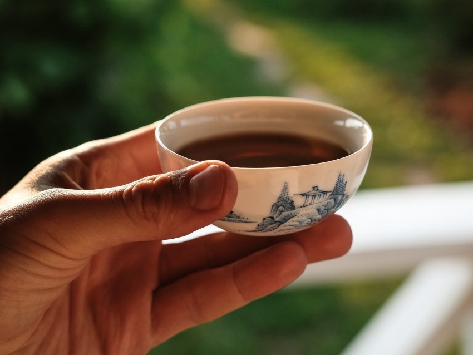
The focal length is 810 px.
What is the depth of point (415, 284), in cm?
39.4
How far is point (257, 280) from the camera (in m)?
0.297
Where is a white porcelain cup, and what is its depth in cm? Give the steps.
Location: (281, 183)
Edges: (156, 133), (363, 177)
Size in the image = √((363 - 156)² + (177 - 133)²) = 212 px
Actual size ≈ 6.9 cm
Depth = focal length × actual size / size in the image = 810 × 6.9 / 212 = 26.4 cm
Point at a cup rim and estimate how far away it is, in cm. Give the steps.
Location: (268, 99)
Edges: (158, 124), (372, 131)
Size in the image = √((372 - 158)² + (131 - 124)²) = 214 px
Actual size ≈ 7.9 cm
Depth = focal length × actual size / size in the image = 810 × 7.9 / 214 = 29.9 cm
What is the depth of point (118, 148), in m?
0.324
